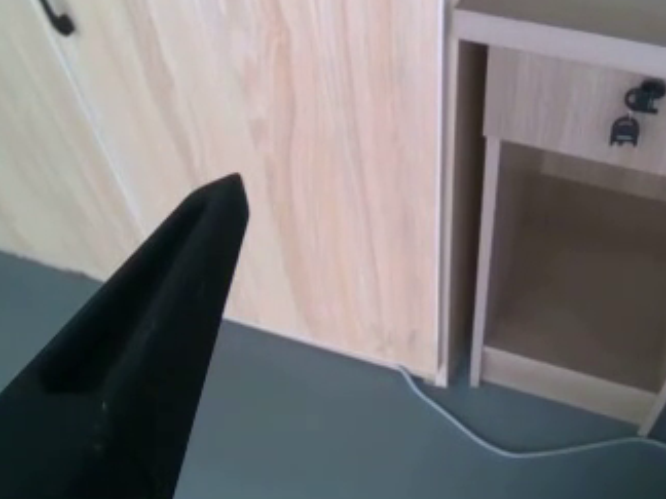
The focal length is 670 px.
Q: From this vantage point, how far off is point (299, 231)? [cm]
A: The range from the camera to point (299, 231) is 87.3 cm.
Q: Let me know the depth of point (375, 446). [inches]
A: In this image, the depth of point (375, 446) is roughly 41.3 in.
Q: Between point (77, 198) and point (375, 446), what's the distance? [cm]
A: Point (77, 198) and point (375, 446) are 58.1 cm apart.
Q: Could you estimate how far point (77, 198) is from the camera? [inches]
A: The distance between the lens and point (77, 198) is 41.6 in.
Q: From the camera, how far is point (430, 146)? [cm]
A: The z-distance from the camera to point (430, 146) is 66.9 cm.
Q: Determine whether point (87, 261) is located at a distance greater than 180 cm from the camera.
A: No
